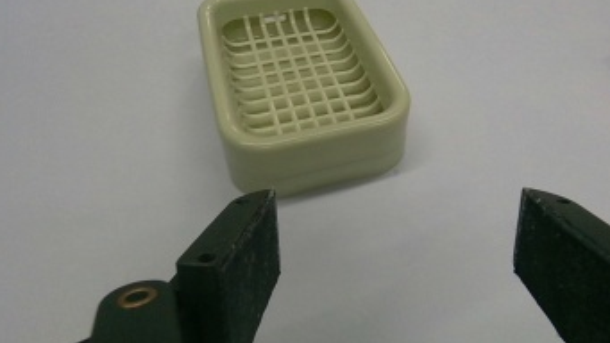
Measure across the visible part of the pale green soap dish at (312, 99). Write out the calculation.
Real size ≈ 8.3 cm
Opposite edges: (215, 102), (392, 65)
Apparent size = √((392 − 215)² + (102 − 65)²) = 181 px
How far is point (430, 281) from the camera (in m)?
0.159
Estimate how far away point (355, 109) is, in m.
0.190
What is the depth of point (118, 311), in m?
0.063
